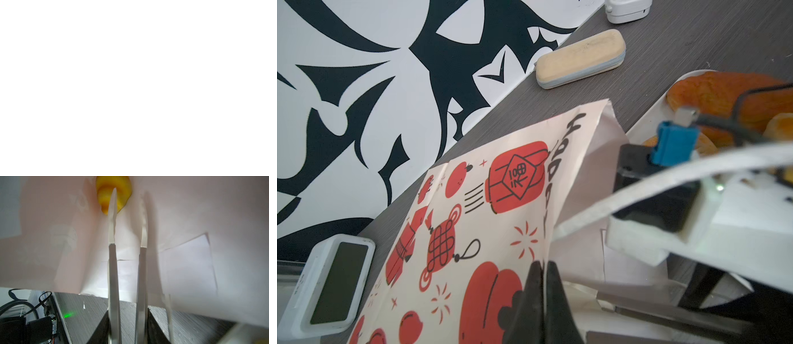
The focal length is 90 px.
The side of the gripper that the yellow striped croissant at [104, 193] is on is the left.
In the end effector frame, the vertical misalignment between the approach axis and the yellow striped croissant at [104, 193] is 0.109 m up.
